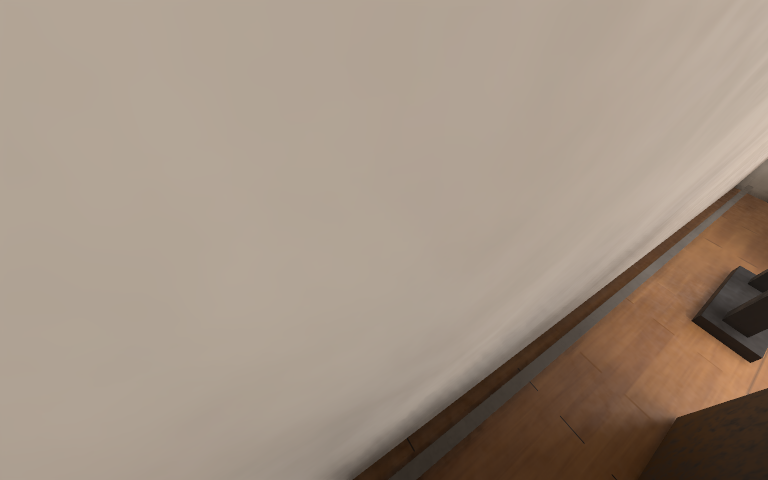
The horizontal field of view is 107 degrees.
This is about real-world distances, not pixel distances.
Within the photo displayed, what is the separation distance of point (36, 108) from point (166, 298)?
67 mm

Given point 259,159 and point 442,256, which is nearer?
point 259,159

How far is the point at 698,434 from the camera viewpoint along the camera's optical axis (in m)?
1.317

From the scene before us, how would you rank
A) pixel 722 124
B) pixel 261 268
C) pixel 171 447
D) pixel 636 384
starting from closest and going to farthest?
pixel 261 268 → pixel 171 447 → pixel 722 124 → pixel 636 384

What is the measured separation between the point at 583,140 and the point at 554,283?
497mm

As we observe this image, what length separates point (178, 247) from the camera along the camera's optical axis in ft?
0.309

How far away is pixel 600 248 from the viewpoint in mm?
655

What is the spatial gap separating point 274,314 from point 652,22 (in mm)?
257

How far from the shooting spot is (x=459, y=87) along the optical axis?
0.374 feet

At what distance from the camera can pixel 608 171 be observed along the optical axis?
0.297 meters

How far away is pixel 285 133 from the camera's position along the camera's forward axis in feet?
0.290

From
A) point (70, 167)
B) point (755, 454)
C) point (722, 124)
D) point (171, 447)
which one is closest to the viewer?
point (70, 167)

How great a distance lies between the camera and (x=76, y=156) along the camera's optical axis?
6.6cm

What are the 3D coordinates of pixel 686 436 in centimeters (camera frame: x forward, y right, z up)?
(136.9, 143.8, -93.4)

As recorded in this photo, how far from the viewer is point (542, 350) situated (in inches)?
69.38

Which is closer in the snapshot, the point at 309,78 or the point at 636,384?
the point at 309,78

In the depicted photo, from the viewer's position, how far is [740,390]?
1751 millimetres

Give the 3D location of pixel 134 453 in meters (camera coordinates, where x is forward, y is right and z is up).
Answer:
(0.161, -0.140, -0.120)

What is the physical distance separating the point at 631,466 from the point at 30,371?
6.941ft

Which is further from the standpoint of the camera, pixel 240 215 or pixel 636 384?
pixel 636 384

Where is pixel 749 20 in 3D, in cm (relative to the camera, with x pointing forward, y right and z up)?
(23.4, 29.6, 17.8)

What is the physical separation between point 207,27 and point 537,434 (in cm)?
188.0
